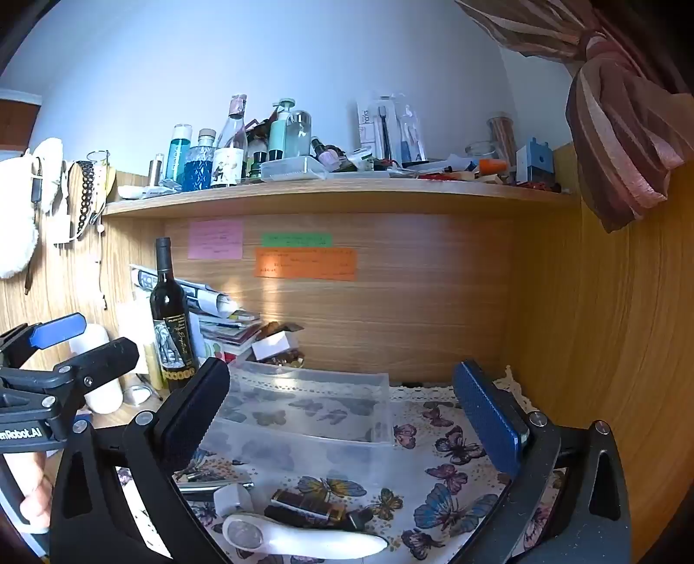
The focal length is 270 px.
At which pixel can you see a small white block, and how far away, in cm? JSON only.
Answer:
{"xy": [234, 499], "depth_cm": 18.9}

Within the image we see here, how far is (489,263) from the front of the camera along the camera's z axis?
1.508 ft

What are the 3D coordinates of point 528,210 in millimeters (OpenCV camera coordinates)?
(278, -114, 313)

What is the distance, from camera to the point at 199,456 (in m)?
0.269

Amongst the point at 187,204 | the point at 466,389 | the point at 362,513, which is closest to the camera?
the point at 466,389

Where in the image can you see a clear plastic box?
(304, 412)

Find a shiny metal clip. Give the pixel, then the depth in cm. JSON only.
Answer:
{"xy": [213, 484], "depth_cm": 22.4}

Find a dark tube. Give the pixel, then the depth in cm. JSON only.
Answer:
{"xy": [312, 508], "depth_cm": 20.8}

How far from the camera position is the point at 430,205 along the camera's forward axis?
0.363 m

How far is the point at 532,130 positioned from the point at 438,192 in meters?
0.365

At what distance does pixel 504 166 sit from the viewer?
10.46 inches

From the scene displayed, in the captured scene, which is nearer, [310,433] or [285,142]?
[310,433]

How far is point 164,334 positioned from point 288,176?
0.318 m

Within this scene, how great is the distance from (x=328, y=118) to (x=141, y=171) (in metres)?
0.547

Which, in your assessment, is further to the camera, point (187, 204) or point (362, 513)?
point (187, 204)

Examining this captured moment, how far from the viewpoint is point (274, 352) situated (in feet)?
1.549

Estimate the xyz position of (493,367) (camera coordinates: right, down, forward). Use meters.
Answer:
(0.324, 0.168, 0.487)

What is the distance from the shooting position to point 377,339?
519 mm

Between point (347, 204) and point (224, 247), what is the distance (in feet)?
0.989

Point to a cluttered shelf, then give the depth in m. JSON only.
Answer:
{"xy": [338, 191], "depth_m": 0.276}

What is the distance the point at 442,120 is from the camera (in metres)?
0.441

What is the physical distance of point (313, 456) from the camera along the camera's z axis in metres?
0.254

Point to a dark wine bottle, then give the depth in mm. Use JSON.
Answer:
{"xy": [171, 321], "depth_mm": 371}
